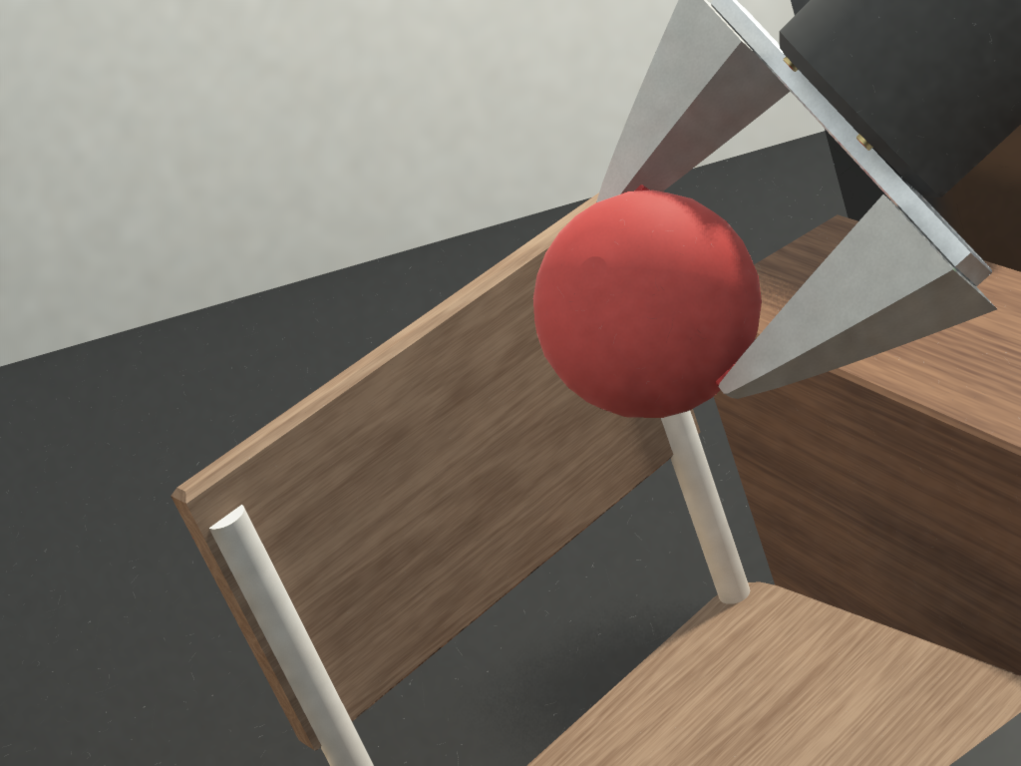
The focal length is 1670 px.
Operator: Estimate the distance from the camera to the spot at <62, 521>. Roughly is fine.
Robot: Maybe 10 feet.
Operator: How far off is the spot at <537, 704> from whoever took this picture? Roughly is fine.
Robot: Around 7 feet.
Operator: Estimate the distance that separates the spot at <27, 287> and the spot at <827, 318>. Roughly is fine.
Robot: Around 11 feet.
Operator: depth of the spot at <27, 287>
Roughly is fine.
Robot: Somewhere near 12 feet.
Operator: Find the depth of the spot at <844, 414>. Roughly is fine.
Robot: It's about 5 feet away.
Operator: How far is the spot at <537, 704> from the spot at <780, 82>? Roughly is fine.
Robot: Roughly 6 feet.
